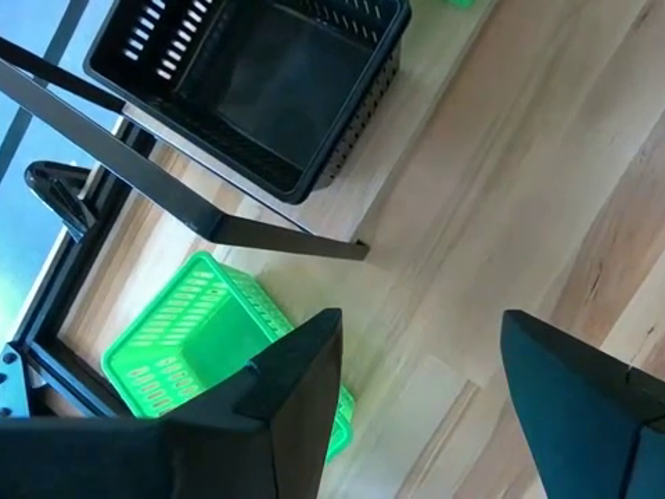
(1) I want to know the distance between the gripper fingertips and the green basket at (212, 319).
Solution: Roughly 11.0 inches.
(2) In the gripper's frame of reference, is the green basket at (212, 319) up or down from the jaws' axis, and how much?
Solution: Down 4.3 inches.
